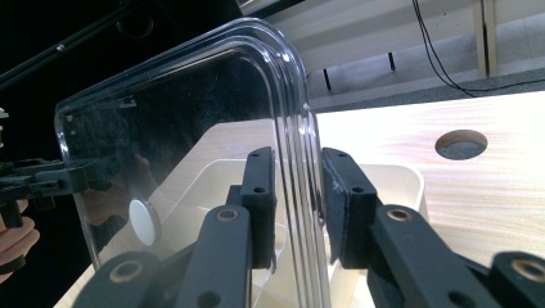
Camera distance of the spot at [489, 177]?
27.1 centimetres
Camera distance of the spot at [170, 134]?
20.6 centimetres
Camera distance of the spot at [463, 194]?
27.1 centimetres
